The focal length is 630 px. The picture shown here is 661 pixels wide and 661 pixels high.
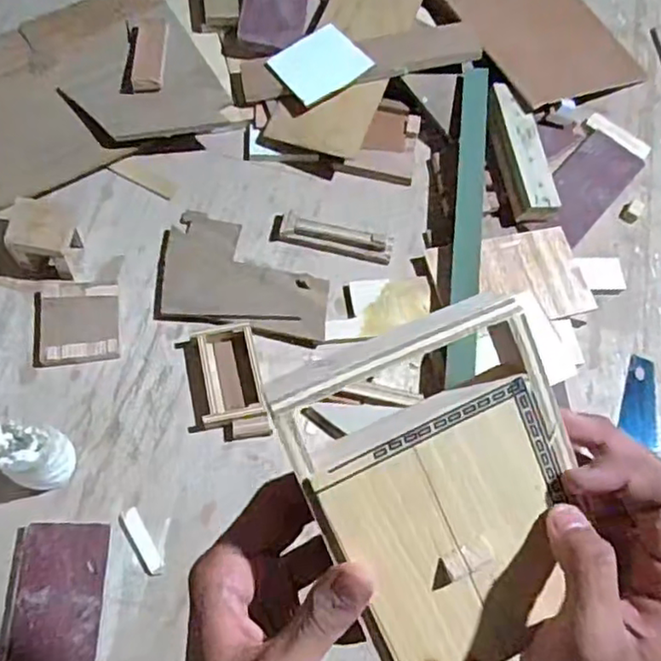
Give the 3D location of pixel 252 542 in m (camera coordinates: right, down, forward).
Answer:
(-0.038, 0.102, 0.306)

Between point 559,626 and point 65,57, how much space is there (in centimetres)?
97.7

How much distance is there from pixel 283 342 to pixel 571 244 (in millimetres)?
437

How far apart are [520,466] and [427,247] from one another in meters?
0.624

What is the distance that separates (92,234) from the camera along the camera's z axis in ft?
2.770

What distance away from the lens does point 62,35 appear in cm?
94.5

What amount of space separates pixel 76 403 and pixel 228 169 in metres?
0.384

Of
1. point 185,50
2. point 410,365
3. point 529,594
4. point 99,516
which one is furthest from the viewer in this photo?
point 185,50

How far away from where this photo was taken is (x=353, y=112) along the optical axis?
901 mm

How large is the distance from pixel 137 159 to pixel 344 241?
1.040 ft

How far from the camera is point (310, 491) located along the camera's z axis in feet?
0.861

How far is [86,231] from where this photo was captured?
844 millimetres

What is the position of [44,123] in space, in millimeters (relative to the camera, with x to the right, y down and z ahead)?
(-398, -289, 884)

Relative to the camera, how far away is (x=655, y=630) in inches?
10.13

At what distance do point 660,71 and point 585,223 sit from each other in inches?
14.28

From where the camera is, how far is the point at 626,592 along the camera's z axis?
273 millimetres

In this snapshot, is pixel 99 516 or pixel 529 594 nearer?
pixel 529 594

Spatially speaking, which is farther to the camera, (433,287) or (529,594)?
(433,287)

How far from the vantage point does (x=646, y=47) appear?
3.596ft

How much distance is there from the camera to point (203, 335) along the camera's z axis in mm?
783

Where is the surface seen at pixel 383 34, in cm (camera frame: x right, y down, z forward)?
(7.7, -42.8, 91.7)

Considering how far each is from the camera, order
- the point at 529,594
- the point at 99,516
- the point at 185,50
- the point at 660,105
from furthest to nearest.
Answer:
the point at 660,105
the point at 185,50
the point at 99,516
the point at 529,594

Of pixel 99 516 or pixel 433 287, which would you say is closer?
pixel 99 516
